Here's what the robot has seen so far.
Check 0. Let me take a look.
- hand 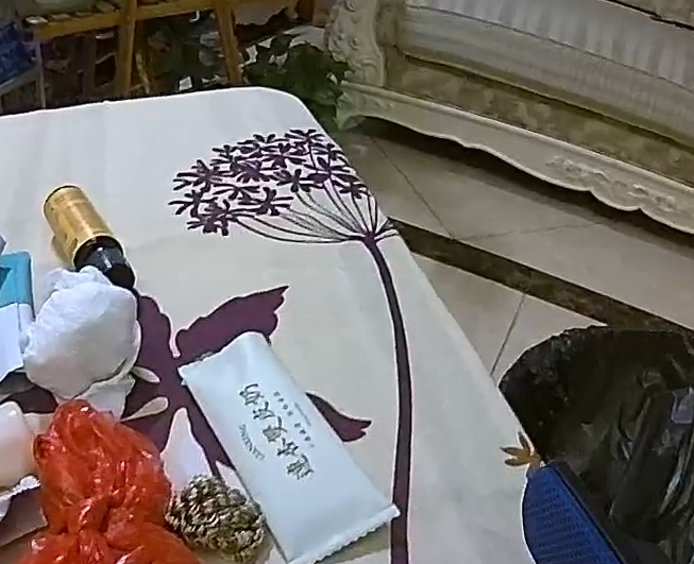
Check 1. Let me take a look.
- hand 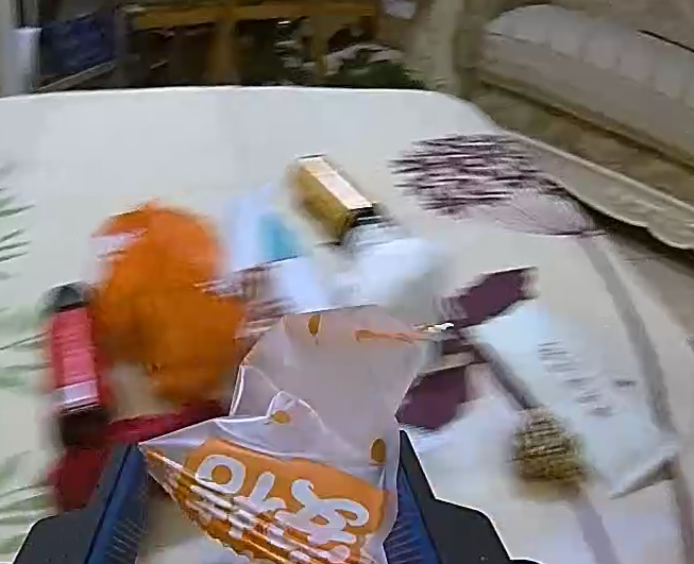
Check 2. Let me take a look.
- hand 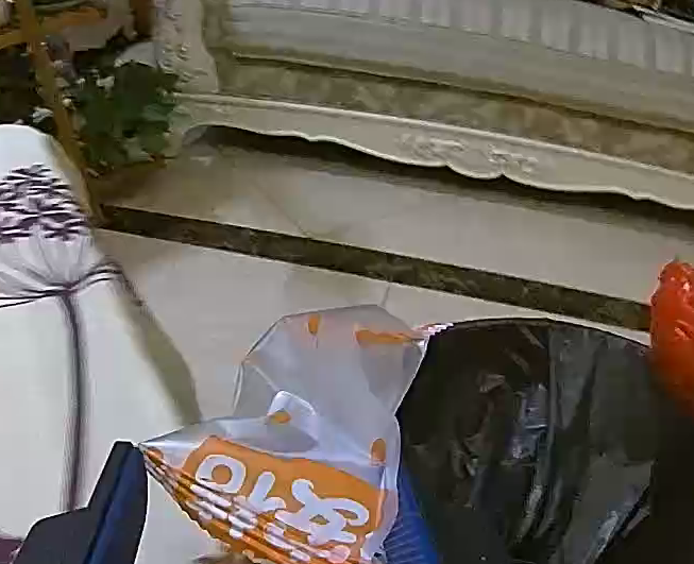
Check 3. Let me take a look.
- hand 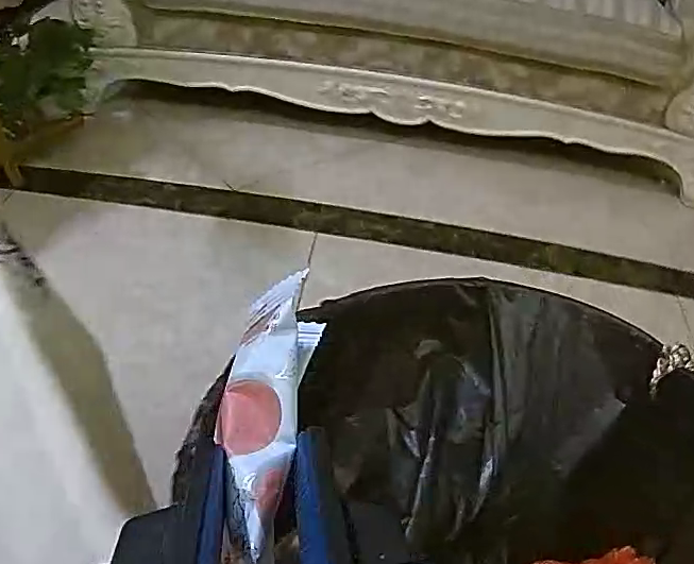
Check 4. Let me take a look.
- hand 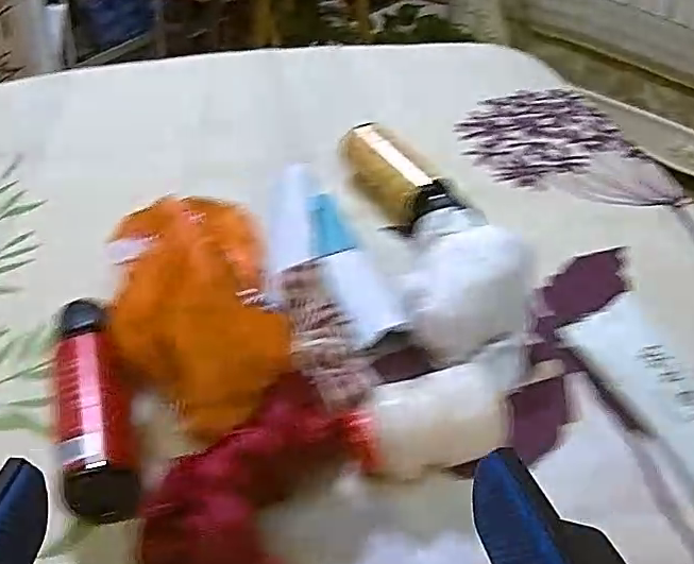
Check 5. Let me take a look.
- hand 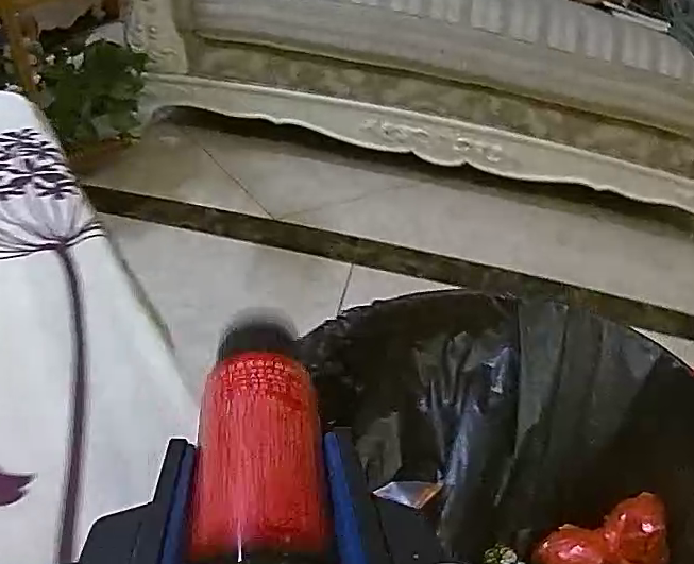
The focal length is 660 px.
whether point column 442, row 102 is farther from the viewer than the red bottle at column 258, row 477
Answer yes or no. yes
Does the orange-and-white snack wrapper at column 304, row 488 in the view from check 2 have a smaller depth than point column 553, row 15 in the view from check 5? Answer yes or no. yes
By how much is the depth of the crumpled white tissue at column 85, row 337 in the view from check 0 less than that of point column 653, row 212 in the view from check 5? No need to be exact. 145 cm
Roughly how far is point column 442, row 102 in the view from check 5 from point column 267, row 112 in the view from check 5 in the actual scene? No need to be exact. 43 cm
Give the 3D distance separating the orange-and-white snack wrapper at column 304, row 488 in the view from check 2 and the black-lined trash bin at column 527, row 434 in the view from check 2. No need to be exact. 26 cm
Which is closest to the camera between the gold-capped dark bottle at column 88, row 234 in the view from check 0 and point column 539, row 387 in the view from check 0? the gold-capped dark bottle at column 88, row 234 in the view from check 0
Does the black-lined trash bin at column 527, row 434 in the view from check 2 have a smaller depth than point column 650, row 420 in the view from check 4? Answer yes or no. no
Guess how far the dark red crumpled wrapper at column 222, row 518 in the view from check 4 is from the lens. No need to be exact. 13 cm
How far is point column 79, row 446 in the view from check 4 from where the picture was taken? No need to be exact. 15 cm
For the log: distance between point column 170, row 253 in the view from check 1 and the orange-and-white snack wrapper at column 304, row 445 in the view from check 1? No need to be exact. 11 cm
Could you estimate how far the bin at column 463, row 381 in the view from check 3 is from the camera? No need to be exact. 34 cm
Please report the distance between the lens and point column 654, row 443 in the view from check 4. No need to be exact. 18 cm
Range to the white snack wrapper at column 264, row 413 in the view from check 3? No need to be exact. 12 cm
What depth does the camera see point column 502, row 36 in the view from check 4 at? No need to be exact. 153 cm
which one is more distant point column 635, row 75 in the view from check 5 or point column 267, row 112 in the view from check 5 point column 267, row 112 in the view from check 5
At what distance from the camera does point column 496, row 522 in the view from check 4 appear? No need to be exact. 10 cm
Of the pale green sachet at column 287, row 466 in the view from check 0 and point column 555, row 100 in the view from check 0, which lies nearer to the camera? the pale green sachet at column 287, row 466 in the view from check 0
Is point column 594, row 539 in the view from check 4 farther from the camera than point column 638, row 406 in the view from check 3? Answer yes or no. no
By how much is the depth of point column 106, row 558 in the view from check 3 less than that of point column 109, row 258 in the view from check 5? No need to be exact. 11 cm
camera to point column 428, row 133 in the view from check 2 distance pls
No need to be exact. 150 cm
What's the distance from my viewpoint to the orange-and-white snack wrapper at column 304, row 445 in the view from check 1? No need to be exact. 12 cm
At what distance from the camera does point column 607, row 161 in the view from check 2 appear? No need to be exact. 144 cm
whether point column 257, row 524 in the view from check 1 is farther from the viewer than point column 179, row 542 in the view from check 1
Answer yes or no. no
